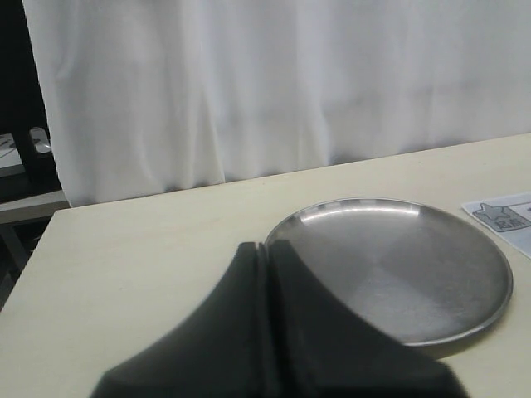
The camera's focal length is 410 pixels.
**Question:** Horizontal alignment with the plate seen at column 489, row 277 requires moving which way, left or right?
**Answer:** right

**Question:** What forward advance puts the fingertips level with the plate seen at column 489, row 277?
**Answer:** 0.249 meters

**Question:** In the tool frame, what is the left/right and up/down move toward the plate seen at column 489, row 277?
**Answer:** 0.223 meters right, 0.162 meters down

